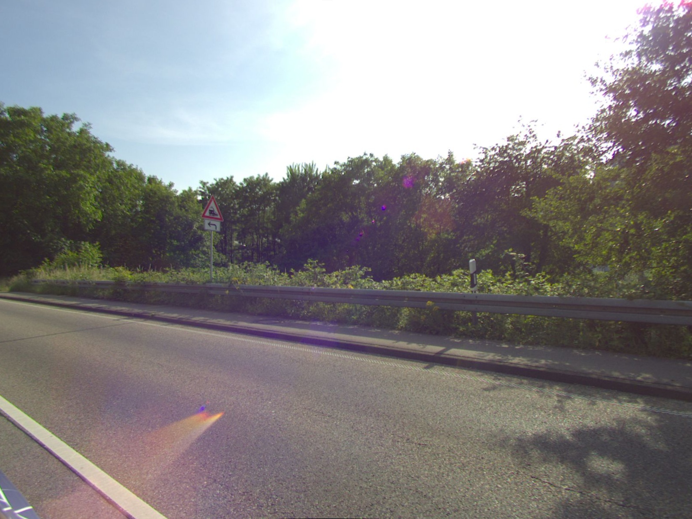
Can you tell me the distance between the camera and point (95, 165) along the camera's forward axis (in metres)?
34.2

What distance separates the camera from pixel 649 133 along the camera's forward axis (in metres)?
7.08

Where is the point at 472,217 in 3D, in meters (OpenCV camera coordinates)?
(9.50, -3.09, 32.74)

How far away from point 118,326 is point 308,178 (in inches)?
2293

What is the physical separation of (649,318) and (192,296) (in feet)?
37.1

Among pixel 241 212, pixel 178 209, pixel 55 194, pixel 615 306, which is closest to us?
pixel 615 306

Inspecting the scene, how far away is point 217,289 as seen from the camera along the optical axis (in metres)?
12.2

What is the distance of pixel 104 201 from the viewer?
39.5 m

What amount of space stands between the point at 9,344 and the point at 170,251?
3323 cm

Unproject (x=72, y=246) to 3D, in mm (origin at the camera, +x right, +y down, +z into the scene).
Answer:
(-21956, -987, 33880)

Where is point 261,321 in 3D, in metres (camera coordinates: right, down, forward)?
(-1.99, 1.42, 10.10)

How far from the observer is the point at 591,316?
6.44 metres

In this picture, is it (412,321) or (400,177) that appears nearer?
(412,321)

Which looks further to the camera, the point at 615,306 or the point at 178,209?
the point at 178,209

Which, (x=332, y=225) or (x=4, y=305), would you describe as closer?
(x=4, y=305)

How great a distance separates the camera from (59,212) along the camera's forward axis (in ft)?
109

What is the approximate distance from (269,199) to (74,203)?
38.9 meters

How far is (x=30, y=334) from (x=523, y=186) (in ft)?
106

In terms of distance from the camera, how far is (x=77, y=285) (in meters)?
18.6

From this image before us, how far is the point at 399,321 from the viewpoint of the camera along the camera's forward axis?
8489 mm

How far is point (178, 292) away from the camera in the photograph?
1344 cm

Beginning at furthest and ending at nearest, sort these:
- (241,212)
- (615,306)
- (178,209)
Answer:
(241,212), (178,209), (615,306)

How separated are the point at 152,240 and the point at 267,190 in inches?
1374
